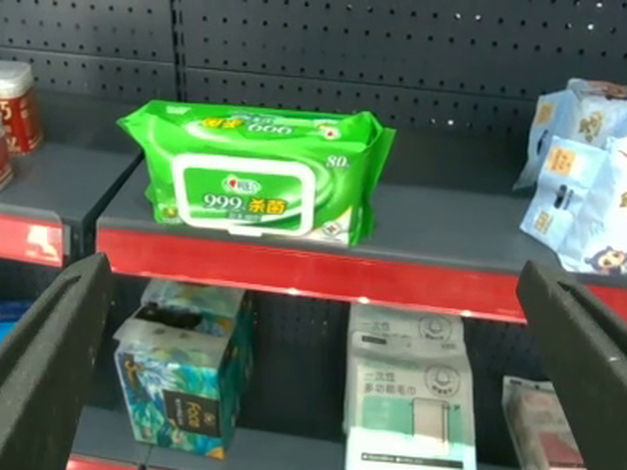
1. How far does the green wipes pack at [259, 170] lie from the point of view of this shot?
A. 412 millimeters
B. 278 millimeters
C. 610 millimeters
A.
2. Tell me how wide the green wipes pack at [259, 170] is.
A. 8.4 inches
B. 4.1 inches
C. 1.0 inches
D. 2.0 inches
B.
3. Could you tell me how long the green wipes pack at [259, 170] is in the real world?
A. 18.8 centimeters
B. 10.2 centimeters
A.
